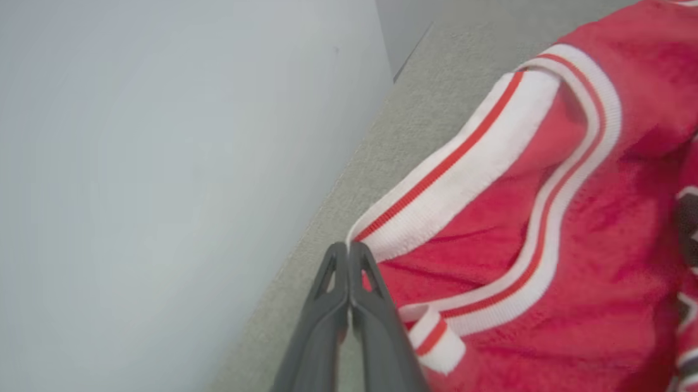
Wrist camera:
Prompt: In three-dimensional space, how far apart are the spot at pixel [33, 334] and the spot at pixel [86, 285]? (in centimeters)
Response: 4.5 centimeters

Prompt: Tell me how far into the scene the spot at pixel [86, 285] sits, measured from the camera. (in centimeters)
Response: 22.6 centimeters

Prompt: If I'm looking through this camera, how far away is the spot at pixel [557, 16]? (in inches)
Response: 11.1 inches

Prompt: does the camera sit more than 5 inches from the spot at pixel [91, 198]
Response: yes

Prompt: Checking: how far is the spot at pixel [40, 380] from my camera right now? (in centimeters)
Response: 22.1 centimeters

